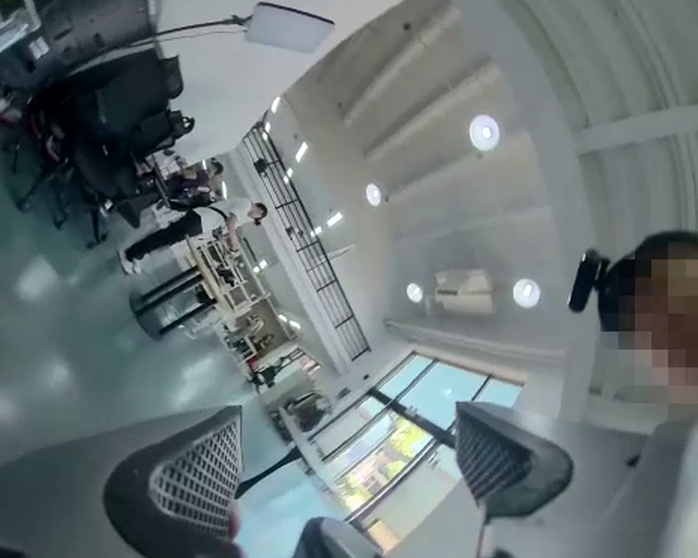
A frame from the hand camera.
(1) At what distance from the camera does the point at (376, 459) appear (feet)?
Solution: 14.6
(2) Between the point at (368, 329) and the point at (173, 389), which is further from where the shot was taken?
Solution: point at (368, 329)
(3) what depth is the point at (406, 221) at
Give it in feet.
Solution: 22.8
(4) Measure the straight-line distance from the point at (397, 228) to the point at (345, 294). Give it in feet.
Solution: 9.1
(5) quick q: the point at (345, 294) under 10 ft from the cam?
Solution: no
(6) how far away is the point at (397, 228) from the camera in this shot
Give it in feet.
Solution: 24.2
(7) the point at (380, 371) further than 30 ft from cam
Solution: no
